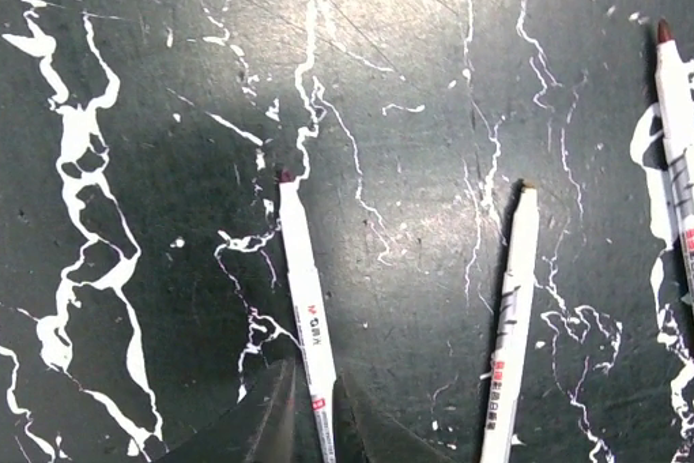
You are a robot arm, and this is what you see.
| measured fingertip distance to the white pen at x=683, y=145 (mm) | 140 |
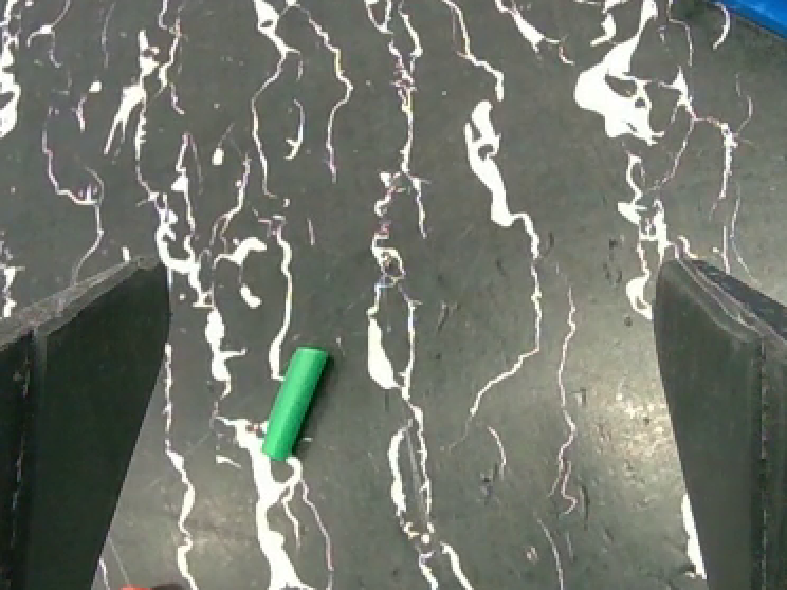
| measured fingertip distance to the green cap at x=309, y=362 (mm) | 169 |
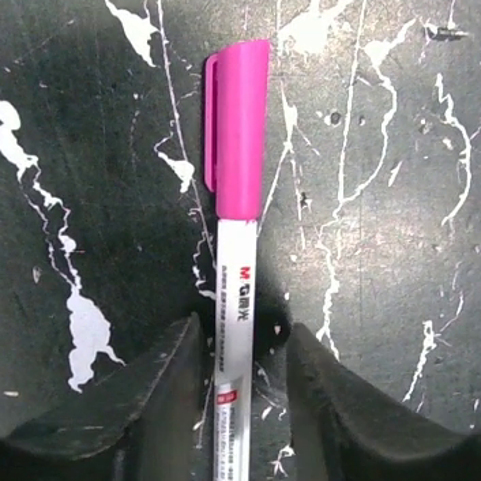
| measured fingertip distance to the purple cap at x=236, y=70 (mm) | 69 |
